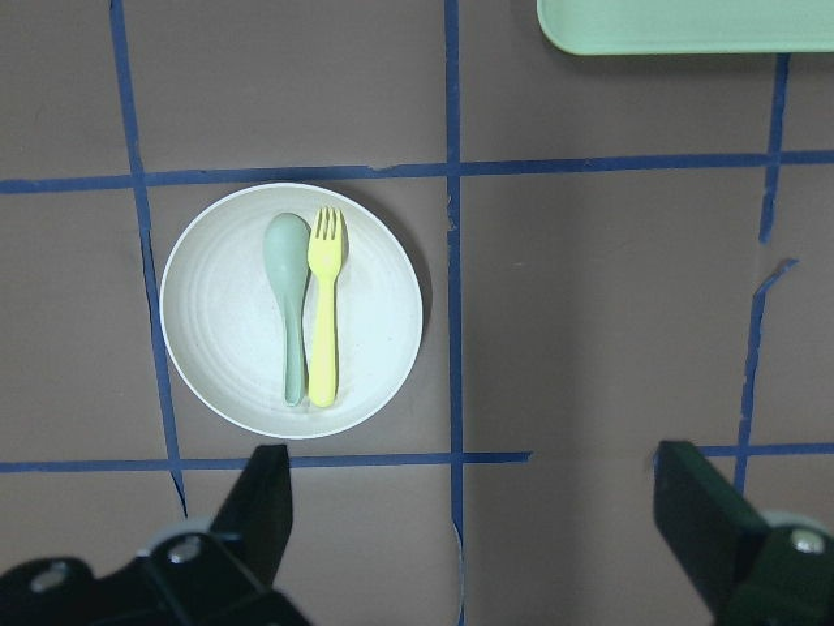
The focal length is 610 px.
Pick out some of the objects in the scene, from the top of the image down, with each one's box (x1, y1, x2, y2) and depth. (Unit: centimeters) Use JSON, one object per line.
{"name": "white plate", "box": [160, 183, 422, 438], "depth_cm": 48.5}
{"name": "yellow fork", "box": [308, 207, 343, 407], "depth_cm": 45.5}
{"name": "green spoon", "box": [263, 213, 310, 406], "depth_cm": 45.5}

